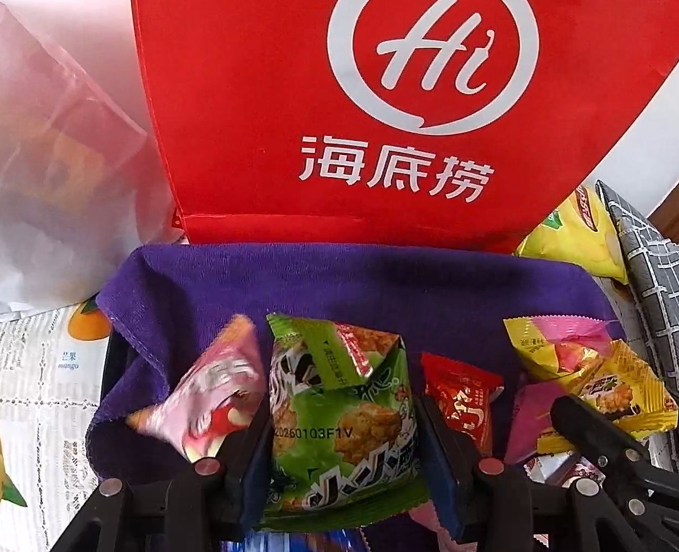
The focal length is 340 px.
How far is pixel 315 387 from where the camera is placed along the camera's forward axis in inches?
3.26

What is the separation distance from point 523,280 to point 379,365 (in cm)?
17.8

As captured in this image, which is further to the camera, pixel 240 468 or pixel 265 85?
pixel 265 85

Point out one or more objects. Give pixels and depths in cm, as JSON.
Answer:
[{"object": "green pack", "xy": [340, 419], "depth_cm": 8.2}]

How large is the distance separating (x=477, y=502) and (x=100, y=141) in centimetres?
22.4

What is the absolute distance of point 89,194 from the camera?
0.460ft

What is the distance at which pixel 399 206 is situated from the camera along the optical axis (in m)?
0.178

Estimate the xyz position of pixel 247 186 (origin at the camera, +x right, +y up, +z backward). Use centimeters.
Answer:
(-4.6, 4.6, -16.1)

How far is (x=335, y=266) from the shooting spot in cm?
19.6

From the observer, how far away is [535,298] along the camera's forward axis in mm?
225

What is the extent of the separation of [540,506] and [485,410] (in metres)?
0.112

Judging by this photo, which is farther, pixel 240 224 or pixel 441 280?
pixel 441 280

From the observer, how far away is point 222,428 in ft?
0.366

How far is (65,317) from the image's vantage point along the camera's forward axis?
6.87 inches

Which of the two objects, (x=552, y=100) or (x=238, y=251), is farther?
(x=238, y=251)

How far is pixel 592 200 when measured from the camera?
273 millimetres

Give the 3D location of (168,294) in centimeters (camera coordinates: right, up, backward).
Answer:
(-9.9, -0.8, -17.7)

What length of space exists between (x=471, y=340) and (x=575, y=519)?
16.7 centimetres
